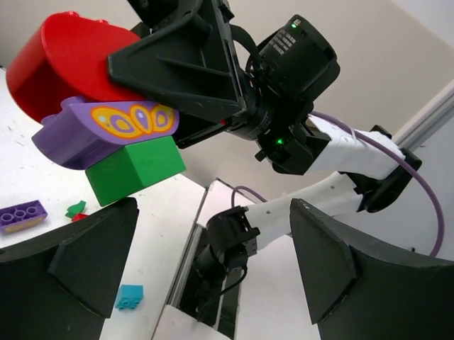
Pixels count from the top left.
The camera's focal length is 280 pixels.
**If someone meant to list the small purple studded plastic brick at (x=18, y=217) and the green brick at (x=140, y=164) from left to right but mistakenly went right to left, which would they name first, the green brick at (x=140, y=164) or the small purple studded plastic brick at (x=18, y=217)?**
the green brick

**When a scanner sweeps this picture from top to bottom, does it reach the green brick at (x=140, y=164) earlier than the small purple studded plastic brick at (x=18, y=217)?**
yes

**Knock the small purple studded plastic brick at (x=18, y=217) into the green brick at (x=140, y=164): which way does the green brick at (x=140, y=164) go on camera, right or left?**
right

